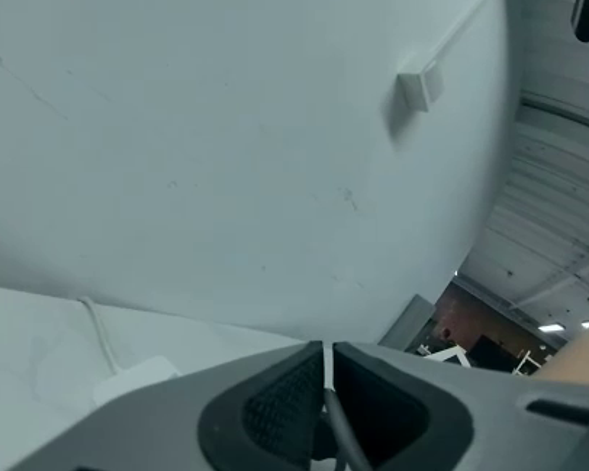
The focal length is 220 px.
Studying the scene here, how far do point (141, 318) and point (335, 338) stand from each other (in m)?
0.60

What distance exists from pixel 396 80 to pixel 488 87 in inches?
25.16

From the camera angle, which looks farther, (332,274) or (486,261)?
(486,261)

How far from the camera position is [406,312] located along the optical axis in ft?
3.47

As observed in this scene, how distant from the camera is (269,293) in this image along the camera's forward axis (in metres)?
0.41

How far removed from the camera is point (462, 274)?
4.77 m

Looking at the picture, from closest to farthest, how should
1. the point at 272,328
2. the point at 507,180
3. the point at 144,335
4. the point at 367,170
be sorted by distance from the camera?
the point at 144,335, the point at 367,170, the point at 272,328, the point at 507,180

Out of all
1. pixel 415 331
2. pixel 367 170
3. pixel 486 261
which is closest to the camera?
pixel 367 170

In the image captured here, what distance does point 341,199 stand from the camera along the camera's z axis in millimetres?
396

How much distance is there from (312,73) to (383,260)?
20.82 inches

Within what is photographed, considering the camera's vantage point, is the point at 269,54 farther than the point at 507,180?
No

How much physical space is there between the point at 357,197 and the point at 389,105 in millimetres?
189

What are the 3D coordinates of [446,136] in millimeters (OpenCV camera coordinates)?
(428, -292, 508)

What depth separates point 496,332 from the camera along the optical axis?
4.17 metres

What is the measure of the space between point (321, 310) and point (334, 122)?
1.439ft

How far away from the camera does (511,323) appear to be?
404.8 centimetres

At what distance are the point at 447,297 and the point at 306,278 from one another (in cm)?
658.1

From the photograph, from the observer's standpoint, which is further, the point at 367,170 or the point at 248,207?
the point at 367,170

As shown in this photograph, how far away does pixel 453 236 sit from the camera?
3.378 ft

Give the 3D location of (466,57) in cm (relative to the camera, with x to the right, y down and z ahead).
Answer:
(45.4, -50.8, 39.1)

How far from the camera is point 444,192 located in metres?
0.67

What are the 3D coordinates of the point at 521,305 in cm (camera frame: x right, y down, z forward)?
(536.1, 170.4, 343.3)

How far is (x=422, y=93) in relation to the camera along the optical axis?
12.29 inches
